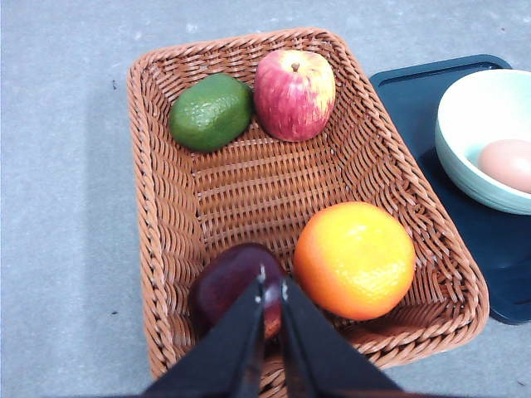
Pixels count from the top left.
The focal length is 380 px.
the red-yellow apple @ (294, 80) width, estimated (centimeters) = 6.7
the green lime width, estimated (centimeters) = 5.4
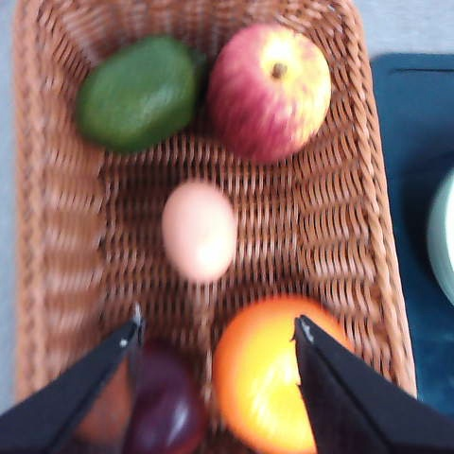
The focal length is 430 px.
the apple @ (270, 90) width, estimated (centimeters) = 6.6
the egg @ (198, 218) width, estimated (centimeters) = 4.4
